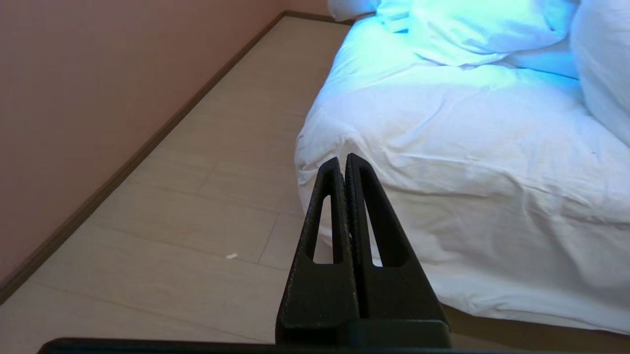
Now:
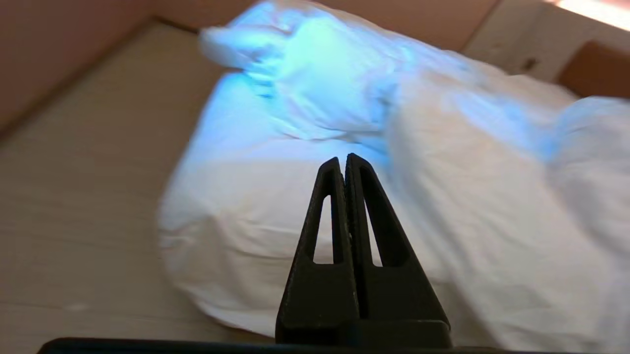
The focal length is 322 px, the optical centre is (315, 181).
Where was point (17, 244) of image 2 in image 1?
[187, 202]
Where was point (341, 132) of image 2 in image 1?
[500, 55]
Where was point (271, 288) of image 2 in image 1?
[419, 235]
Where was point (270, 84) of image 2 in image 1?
[407, 15]
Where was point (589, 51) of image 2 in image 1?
out of view
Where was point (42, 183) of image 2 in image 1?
[202, 154]
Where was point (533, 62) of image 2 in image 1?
out of view
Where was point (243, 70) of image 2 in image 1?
[375, 12]
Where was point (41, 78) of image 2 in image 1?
[200, 70]
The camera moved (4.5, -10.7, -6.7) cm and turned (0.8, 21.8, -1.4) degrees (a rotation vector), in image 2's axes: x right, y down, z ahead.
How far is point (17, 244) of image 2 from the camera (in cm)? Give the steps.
Match in image 1: (187, 202)
Lens distortion: small
With the camera's turn undone = (187, 202) rotated by (-0.8, -21.8, 1.4) degrees = (9, 207)
Parallax in y = 207 - 244 = -37 px
Pixels from centre = 207 - 181 = 26 px
Depth = (focal length · move down - pixels from centre · move ahead) / parallax = (322 · (-10.7) - 26 · (-6.7)) / (-37) = (-3445.4 - (-174.2)) / (-37) = -3271.2 / (-37) = 88.4 cm
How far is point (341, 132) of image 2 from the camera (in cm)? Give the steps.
Match in image 1: (500, 55)
Lens distortion: small
With the camera's turn undone = (500, 55) rotated by (-0.8, -21.8, 1.4) degrees = (363, 78)
Parallax in y = 78 - 132 = -54 px
Pixels from centre = 78 - 181 = -103 px
Depth = (focal length · move down - pixels from centre · move ahead) / parallax = (322 · (-10.7) - (-103) · (-6.7)) / (-54) = (-3445.4 - 690.1) / (-54) = -4135.5 / (-54) = 76.6 cm
